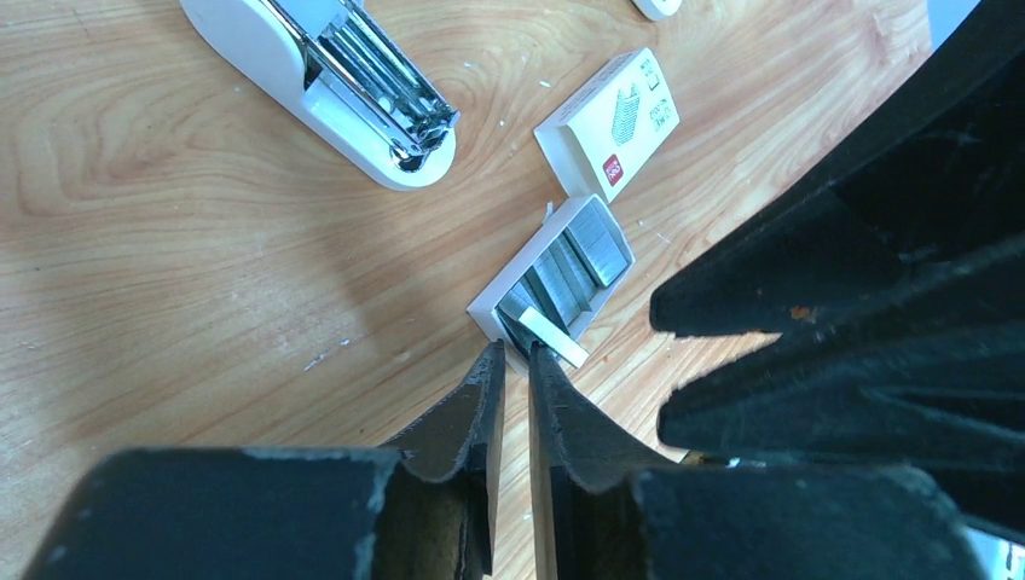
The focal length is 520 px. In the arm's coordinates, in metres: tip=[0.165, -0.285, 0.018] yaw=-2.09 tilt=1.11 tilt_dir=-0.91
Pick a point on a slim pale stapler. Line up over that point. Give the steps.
Slim pale stapler: pixel (364, 91)
Going straight down, the gripper lands at: (517, 356)
Gap right in the image ≈ -0.051 m
Gap up in the image ≈ 0.059 m
Image right, in the arm's axes = (cos(yaw), sin(yaw)) = (cos(-2.09), sin(-2.09)) = (-0.496, -0.868)
Image up, in the arm's axes = (-sin(yaw), cos(yaw)) = (0.868, -0.496)
Move = gap right × image right + gap up × image up = -0.051 × (-0.496, -0.868) + 0.059 × (0.868, -0.496) = (0.077, 0.015) m
Target = tip + move = (0.165, -0.285) + (0.077, 0.015) = (0.242, -0.270) m
Distance to move = √(0.077² + 0.015²) = 0.078 m
Lined up before the move (within 0.02 m)? 0.078 ≥ 0.02, so no
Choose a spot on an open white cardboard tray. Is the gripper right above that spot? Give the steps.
Open white cardboard tray: pixel (491, 308)
Going straight down, the gripper lands at: (517, 356)
Gap right in the image ≈ -0.010 m
Gap up in the image ≈ 0.013 m
Image right, in the arm's axes = (cos(yaw), sin(yaw)) = (cos(-2.09), sin(-2.09)) = (-0.496, -0.868)
Image up, in the arm's axes = (-sin(yaw), cos(yaw)) = (0.868, -0.496)
Move = gap right × image right + gap up × image up = -0.010 × (-0.496, -0.868) + 0.013 × (0.868, -0.496) = (0.016, 0.002) m
Target = tip + move = (0.165, -0.285) + (0.016, 0.002) = (0.181, -0.283) m
Distance to move = √(0.016² + 0.002²) = 0.016 m
Lined up (within 0.02 m)? 0.016 < 0.02, so yes
